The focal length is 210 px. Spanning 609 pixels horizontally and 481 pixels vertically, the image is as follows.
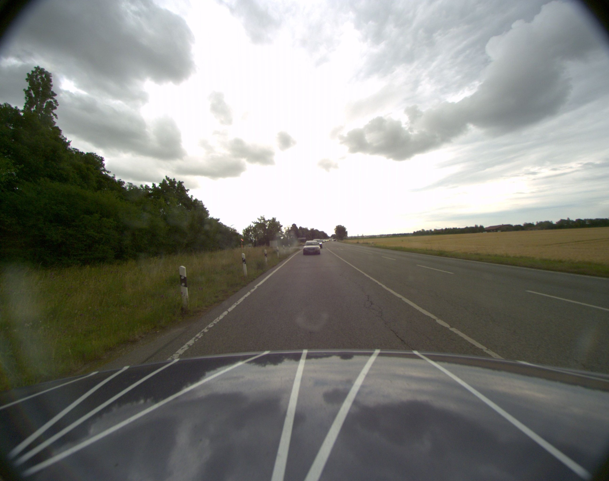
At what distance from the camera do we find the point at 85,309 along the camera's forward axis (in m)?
5.56

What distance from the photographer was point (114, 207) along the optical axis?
14.9 meters

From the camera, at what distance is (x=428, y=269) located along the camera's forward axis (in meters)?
10.7

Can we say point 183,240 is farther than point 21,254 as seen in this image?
Yes

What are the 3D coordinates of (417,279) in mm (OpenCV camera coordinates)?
(4347, 1429, 8307)

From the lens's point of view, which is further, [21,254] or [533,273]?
[21,254]

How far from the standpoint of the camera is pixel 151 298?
21.4ft

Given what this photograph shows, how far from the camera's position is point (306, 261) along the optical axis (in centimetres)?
1657

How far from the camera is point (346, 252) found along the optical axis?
24.2 meters

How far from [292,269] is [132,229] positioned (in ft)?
39.4

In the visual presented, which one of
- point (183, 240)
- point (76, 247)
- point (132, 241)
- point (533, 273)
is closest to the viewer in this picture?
point (533, 273)

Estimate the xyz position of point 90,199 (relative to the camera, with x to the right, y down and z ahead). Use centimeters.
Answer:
(-1337, -267, 1327)

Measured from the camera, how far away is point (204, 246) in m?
25.7

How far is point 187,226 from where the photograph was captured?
22.7 meters

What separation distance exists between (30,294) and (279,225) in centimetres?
6537

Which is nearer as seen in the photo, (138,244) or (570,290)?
(570,290)

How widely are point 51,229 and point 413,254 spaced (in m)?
24.4

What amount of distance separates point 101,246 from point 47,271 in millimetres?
3244

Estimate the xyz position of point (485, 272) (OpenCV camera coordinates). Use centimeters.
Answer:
(795, 131, 944)

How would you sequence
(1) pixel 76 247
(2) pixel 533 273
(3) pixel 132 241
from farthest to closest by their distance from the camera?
1. (3) pixel 132 241
2. (1) pixel 76 247
3. (2) pixel 533 273

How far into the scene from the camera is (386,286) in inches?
288

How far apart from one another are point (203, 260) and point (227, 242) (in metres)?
17.4

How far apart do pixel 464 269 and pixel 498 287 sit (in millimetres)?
4353
